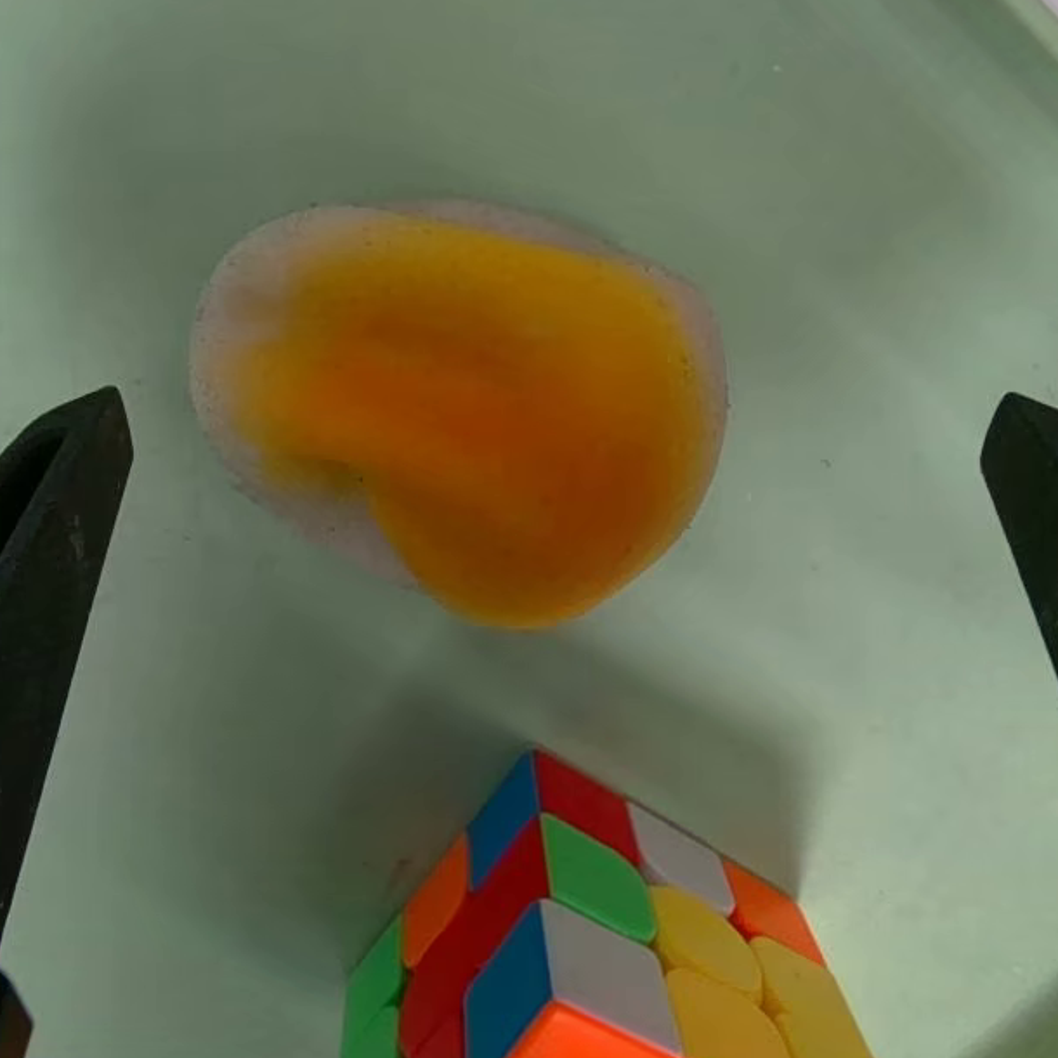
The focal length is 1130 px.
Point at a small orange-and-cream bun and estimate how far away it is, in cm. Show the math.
Pixel: (465, 398)
Opposite edges: (214, 275), (695, 507)
Size in the image = sqrt((695 - 214)^2 + (507 - 275)^2) = 534 px
Physical size ≈ 6.2 cm
Distance = focal length * physical size / size in the image = 1130 * 6.2 / 534 = 13.1 cm
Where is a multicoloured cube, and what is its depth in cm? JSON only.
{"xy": [588, 953], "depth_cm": 13.7}
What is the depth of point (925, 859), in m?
0.19
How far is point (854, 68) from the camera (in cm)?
15.0
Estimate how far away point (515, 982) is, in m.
0.14
